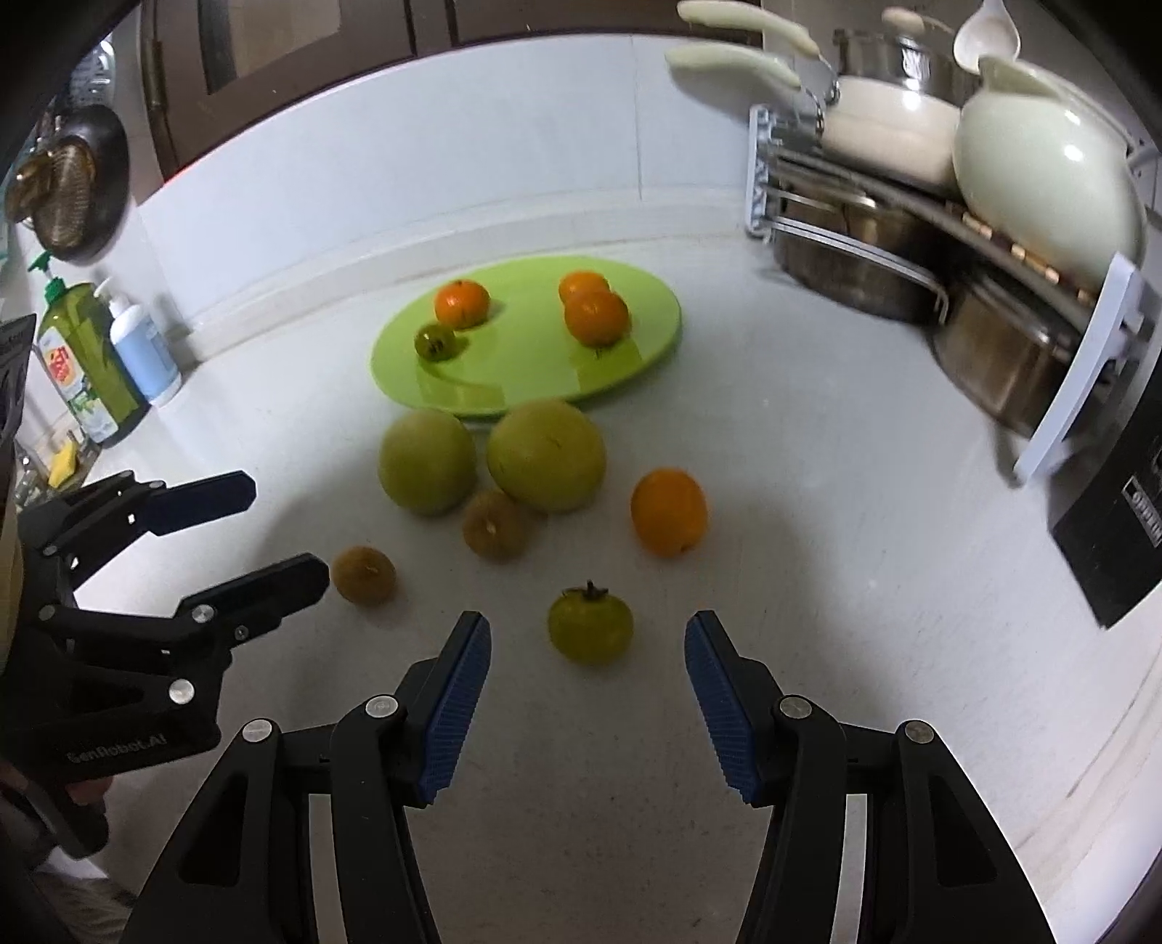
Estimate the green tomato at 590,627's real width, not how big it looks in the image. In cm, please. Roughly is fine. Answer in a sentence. The breadth of the green tomato at 590,627 is about 3 centimeters.
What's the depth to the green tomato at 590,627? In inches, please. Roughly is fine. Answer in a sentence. The green tomato at 590,627 is at a depth of 6 inches.
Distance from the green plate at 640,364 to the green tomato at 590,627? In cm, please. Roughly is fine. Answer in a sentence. From the green tomato at 590,627 to the green plate at 640,364 it is 16 centimeters.
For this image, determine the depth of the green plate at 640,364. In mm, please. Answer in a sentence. The green plate at 640,364 lies at roughly 245 millimeters from the camera.
